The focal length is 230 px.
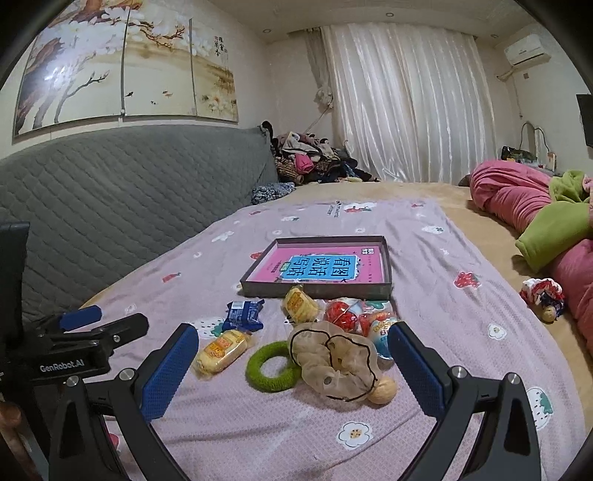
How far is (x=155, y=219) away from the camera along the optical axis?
0.783m

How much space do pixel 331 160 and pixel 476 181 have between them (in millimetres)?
1500

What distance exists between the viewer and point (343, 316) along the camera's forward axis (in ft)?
0.956

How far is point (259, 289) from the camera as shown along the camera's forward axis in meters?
0.459

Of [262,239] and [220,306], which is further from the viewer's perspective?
[262,239]

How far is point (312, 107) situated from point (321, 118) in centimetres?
19.5

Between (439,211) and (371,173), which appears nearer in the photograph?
(439,211)

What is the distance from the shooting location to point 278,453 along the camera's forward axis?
0.163 meters

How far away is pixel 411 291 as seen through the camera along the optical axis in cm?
38.1

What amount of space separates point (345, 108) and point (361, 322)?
271.8 centimetres

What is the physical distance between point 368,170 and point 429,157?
2.675 feet

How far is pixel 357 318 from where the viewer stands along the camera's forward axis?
0.297m

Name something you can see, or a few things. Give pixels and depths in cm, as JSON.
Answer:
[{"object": "beige scrunchie", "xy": [335, 360], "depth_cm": 24.2}]

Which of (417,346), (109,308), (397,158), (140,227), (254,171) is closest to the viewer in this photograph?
(417,346)

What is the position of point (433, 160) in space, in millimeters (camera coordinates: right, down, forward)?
(1664, -1189, 2183)

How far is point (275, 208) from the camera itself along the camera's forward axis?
1.090 meters

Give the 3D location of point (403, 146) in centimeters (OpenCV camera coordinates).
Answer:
(125.7, -130.6, 219.4)

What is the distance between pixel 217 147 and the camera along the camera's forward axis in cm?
120.3
